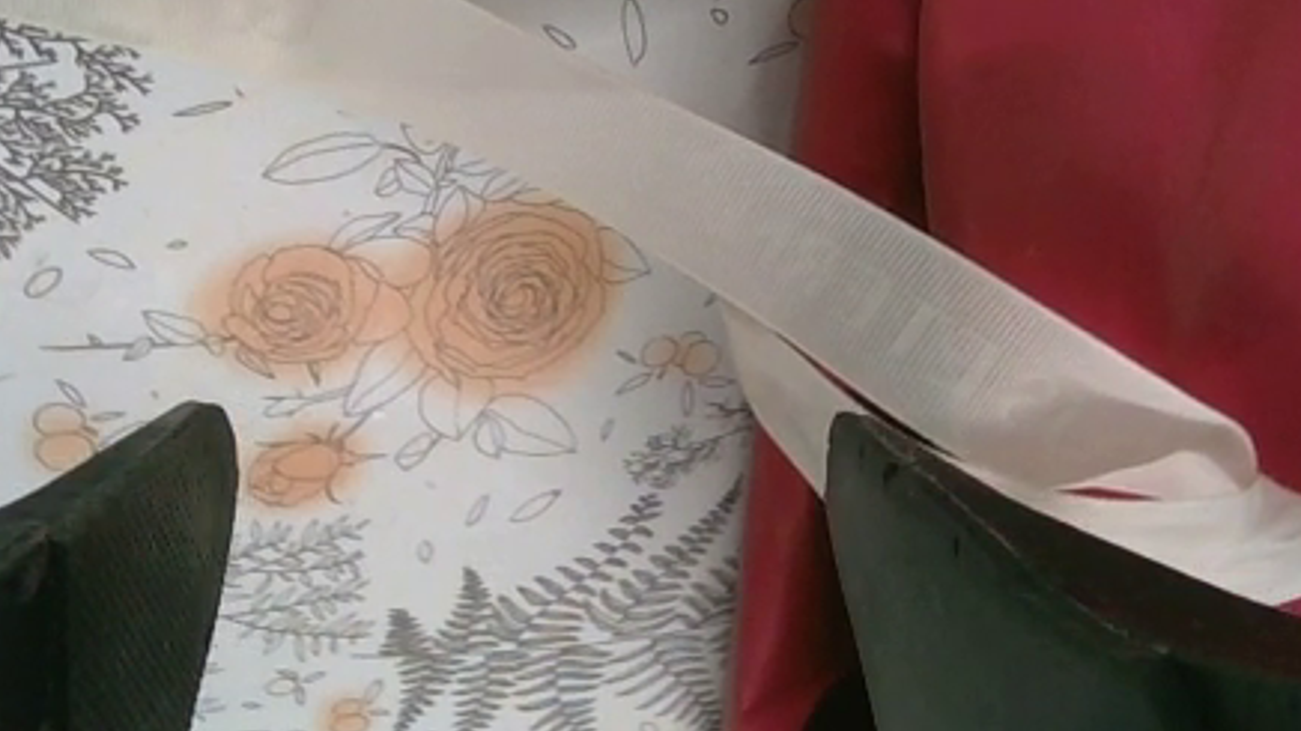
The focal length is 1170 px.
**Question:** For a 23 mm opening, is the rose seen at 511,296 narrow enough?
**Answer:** No.

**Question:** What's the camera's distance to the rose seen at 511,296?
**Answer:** ~23.1 cm.

